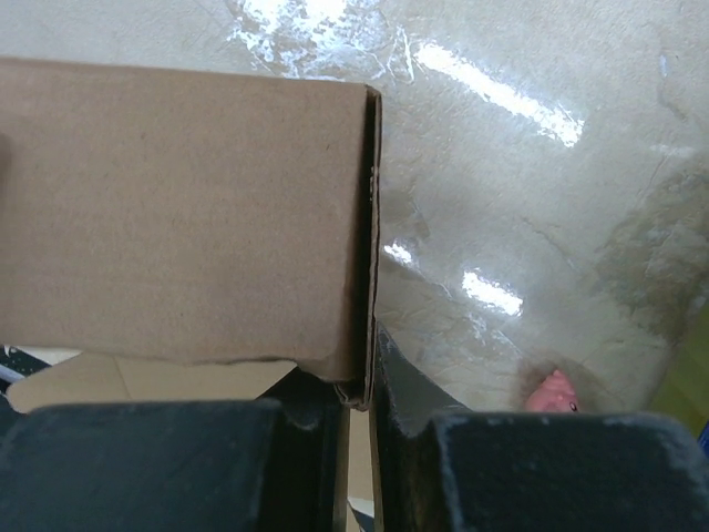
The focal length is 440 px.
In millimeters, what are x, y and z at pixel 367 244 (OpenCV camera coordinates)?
(1, -6, 85)

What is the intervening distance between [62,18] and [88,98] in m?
0.19

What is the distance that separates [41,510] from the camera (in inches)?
1.13

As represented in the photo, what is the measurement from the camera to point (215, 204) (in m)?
0.08

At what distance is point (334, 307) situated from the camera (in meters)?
0.08

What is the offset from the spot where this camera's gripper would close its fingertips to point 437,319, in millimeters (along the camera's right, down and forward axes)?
(44, 9, 102)

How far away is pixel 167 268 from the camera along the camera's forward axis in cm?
7.9

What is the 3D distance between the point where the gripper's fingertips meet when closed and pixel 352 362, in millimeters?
67

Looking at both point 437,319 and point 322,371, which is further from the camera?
point 437,319

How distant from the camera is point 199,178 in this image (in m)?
0.08

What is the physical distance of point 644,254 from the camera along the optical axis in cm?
22.3

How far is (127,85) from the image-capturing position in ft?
0.28

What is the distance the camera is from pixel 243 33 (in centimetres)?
21.1

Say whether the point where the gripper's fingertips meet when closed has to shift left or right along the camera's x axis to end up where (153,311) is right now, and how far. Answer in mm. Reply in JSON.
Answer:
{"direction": "left", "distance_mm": 36}

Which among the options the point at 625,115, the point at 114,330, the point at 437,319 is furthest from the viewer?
the point at 437,319

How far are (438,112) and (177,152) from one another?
158 mm

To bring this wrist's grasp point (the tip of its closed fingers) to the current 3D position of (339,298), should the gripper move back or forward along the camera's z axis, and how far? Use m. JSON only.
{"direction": "back", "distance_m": 0.071}

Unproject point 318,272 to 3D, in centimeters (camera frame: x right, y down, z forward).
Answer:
(-0.8, 0.0, 7.9)

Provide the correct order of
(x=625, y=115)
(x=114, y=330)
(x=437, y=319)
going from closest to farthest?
(x=114, y=330)
(x=625, y=115)
(x=437, y=319)

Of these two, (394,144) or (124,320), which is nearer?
(124,320)

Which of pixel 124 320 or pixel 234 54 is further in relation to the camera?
pixel 234 54

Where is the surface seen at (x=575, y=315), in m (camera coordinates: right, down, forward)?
(0.117, 0.024, 0.240)

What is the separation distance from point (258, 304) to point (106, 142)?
0.04m

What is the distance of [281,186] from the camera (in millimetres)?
81

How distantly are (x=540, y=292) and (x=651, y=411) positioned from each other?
0.715 ft

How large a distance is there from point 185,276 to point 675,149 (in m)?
0.23
